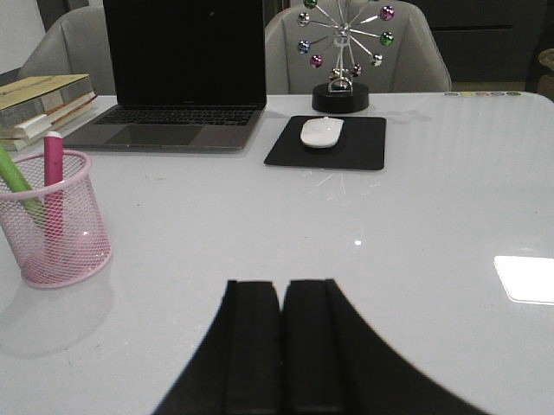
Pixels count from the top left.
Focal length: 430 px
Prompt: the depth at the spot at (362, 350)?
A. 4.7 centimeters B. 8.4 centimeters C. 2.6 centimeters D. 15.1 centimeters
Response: B. 8.4 centimeters

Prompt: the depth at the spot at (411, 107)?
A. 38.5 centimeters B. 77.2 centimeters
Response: B. 77.2 centimeters

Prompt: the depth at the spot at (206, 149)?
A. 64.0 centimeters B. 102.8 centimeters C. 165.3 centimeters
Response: A. 64.0 centimeters

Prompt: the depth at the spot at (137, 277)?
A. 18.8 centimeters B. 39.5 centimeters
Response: B. 39.5 centimeters

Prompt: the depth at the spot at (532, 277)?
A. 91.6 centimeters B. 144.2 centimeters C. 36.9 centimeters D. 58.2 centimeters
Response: C. 36.9 centimeters

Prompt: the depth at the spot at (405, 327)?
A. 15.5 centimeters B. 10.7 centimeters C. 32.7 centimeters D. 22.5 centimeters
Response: C. 32.7 centimeters

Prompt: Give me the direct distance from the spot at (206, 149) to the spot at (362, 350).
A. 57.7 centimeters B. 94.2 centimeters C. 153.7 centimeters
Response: A. 57.7 centimeters

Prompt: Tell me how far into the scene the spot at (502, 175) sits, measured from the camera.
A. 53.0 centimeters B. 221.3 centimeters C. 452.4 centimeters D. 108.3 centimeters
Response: A. 53.0 centimeters

